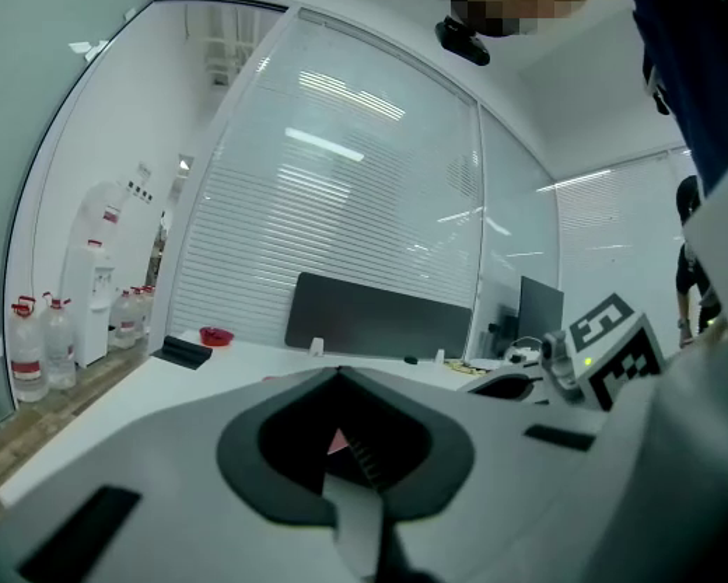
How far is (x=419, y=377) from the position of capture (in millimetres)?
675

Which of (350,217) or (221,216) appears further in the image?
(350,217)

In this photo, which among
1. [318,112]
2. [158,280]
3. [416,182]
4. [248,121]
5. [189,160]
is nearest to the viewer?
[158,280]

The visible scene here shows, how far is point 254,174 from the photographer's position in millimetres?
573

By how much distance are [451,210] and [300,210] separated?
70.6 centimetres

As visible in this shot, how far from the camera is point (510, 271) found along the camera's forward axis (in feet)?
3.90

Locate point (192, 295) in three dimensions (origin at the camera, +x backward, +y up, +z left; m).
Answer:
(-0.525, -0.023, 0.521)

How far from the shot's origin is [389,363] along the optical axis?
763 mm

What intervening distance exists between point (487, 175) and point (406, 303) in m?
0.96

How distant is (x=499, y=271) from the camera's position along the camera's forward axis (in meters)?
1.13

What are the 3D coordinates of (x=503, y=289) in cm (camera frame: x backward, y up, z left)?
(-115.6, -0.2, -81.7)

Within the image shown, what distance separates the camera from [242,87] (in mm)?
496

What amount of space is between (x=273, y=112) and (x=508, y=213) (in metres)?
1.40

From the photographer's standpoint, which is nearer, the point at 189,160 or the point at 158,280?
the point at 158,280

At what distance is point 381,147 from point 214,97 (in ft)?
10.49

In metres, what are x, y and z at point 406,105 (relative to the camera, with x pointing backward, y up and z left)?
(-0.820, 0.905, -0.242)

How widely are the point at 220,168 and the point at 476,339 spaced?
1339mm

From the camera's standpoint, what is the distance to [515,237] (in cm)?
121.7

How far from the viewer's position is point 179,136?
1542 mm

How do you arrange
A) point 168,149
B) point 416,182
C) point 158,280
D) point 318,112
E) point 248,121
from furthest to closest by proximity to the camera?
point 168,149
point 416,182
point 318,112
point 248,121
point 158,280

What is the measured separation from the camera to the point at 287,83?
0.58 metres

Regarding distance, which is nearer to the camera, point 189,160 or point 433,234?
point 433,234

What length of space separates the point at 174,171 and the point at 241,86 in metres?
2.33
